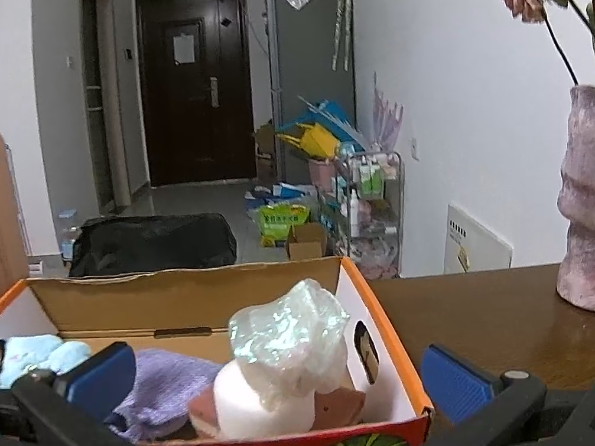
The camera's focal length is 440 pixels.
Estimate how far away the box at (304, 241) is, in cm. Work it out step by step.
Real span: about 20.3 cm
Opposite edges: (286, 243), (327, 239)
Apparent span = sqrt((327 - 286)^2 + (243 - 239)^2) = 41 px
Distance = focal length * real span / apparent span = 440 * 20.3 / 41 = 217.9 cm
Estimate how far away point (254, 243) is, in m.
2.885
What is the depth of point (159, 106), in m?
4.468
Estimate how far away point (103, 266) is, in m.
1.236
